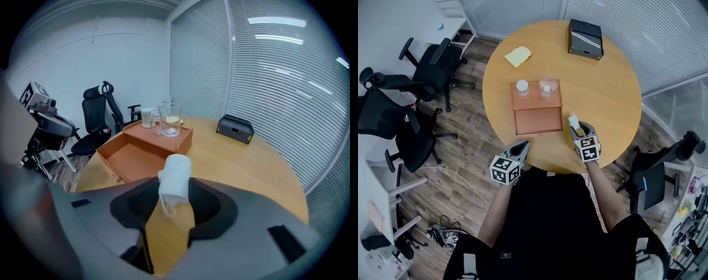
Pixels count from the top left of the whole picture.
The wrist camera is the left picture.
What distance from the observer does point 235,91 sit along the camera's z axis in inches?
23.09

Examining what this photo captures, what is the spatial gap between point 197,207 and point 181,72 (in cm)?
145.4

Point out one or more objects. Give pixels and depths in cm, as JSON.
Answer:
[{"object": "roll", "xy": [175, 175], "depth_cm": 9.8}]

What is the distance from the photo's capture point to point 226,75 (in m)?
0.59

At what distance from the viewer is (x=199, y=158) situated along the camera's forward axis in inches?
11.19

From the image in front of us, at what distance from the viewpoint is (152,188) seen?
3.15 inches

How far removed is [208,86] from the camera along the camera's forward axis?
2.606ft

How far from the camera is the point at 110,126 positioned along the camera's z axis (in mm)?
1271

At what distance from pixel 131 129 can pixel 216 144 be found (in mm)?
384

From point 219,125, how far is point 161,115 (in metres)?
0.36

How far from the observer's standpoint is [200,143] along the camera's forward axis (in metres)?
0.37

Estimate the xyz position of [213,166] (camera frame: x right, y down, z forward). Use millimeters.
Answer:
(125, 95, 254)

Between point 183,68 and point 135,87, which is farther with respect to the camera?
point 135,87

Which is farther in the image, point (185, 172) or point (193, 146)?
point (193, 146)

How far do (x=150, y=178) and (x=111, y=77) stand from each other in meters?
1.73

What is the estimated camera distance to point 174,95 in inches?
54.93

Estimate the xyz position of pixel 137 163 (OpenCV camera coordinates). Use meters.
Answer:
(-0.123, 0.083, 0.247)

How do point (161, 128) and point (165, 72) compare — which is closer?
point (161, 128)
